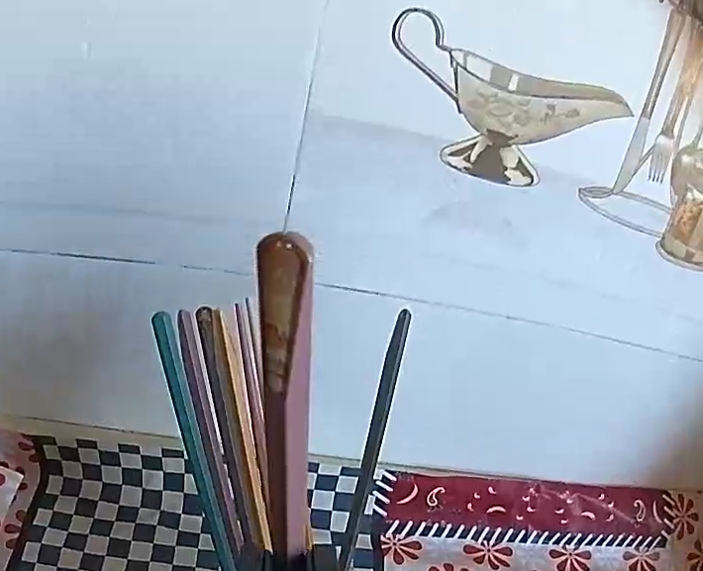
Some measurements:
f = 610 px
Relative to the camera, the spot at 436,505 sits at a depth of 41 centimeters.
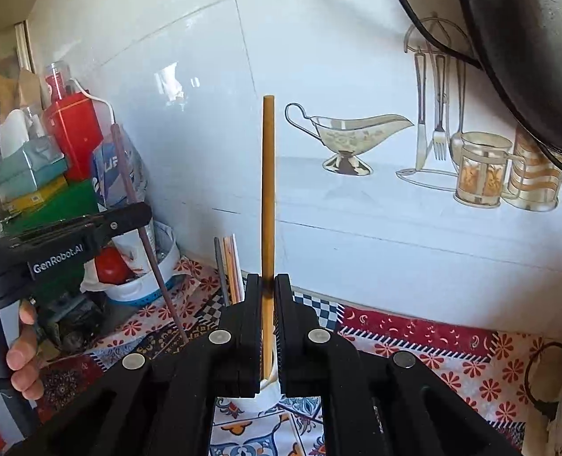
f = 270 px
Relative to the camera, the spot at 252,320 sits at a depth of 9 centimeters.
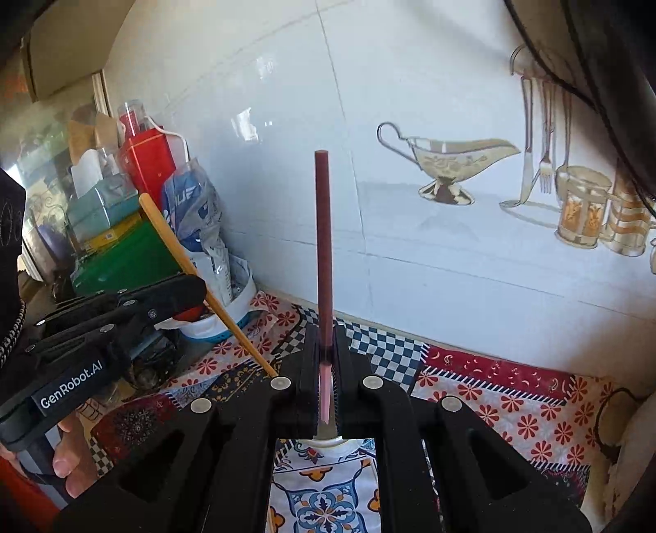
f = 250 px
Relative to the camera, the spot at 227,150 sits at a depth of 34 centimeters.
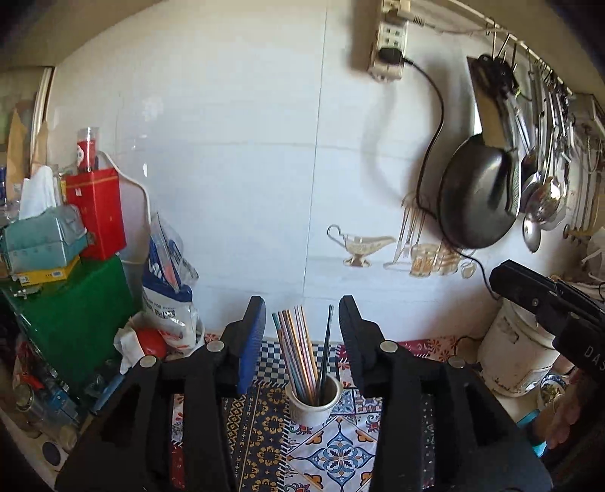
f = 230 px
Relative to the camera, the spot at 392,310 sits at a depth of 48 centimeters.
